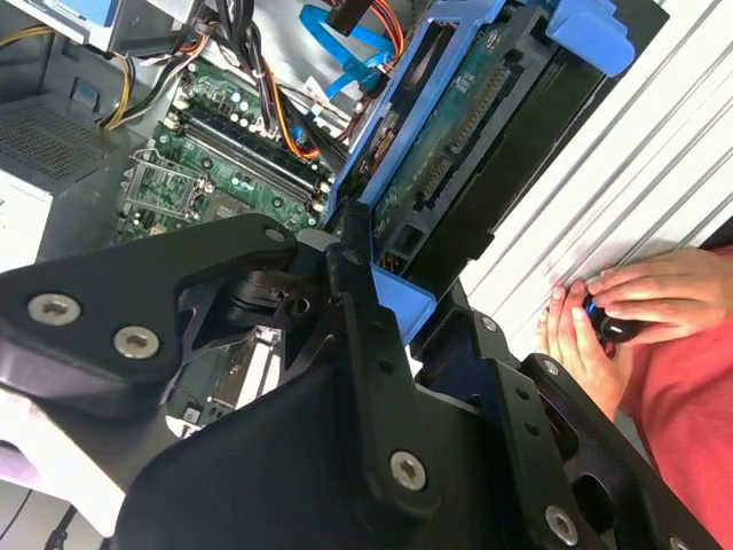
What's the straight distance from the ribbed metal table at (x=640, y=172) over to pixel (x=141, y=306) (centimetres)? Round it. 50
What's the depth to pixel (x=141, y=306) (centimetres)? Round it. 7
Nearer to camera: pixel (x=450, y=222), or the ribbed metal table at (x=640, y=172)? pixel (x=450, y=222)
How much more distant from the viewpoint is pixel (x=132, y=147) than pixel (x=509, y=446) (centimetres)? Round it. 33
